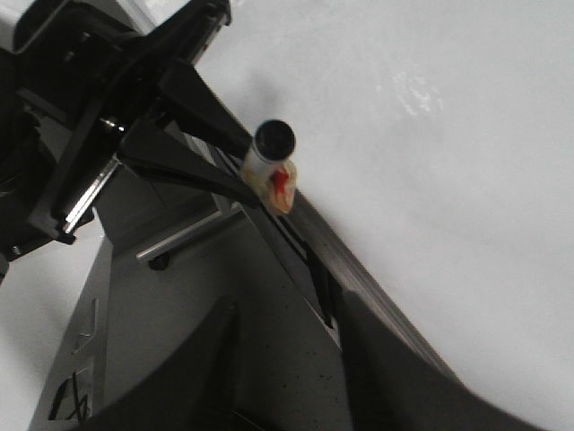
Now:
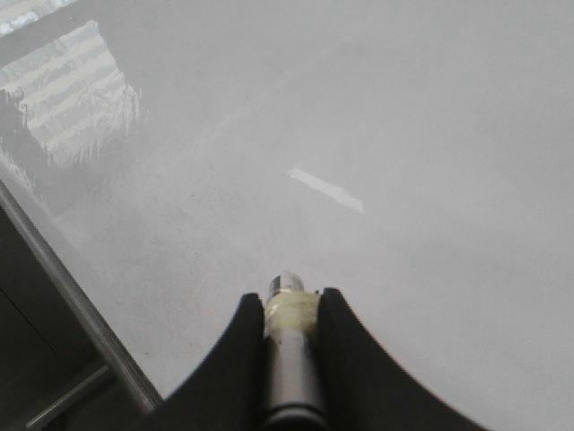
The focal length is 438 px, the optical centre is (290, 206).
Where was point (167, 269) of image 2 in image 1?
[295, 58]
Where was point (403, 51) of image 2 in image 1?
out of view
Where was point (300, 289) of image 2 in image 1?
moved
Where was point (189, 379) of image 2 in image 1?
on the gripper
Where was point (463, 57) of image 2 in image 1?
out of view
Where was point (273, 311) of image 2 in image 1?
moved
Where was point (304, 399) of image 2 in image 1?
moved
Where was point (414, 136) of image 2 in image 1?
out of view
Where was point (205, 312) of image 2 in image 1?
[331, 94]
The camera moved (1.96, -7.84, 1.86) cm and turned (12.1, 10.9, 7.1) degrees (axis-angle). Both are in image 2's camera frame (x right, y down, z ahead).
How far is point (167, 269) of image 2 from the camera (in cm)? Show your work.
Match in image 1: (295, 58)
Lens distortion: small
Corrected for the turn = (295, 58) rotated by (-12.1, -10.9, -7.1) degrees = (200, 159)
Shift in y = 159 - 269 = -110 px
Pixels from centre = 159 - 206 = -47 px
Depth = (focal length * move down - pixels from centre * move ahead) / shift = (438 * (-7.84) - (-47) * 1.86) / (-110) = (-3433.92 - (-87.42)) / (-110) = -3346.5 / (-110) = 30.4 cm
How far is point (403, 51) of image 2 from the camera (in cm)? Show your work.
Match in image 1: out of view, so can't triangulate
Estimated depth ≈ 22.2 cm
